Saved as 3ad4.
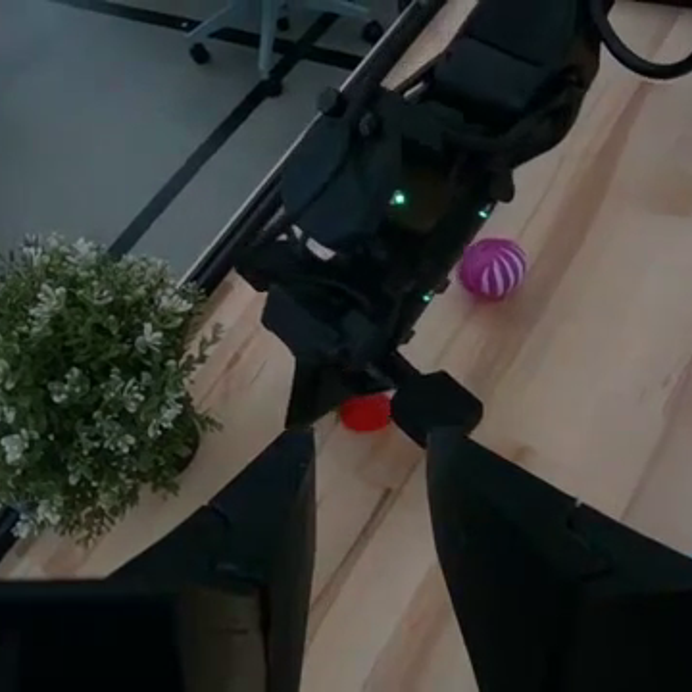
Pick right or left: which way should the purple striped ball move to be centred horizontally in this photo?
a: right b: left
b
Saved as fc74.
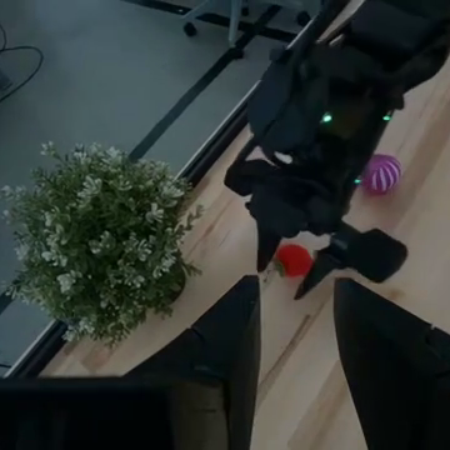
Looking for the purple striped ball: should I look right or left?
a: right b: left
a
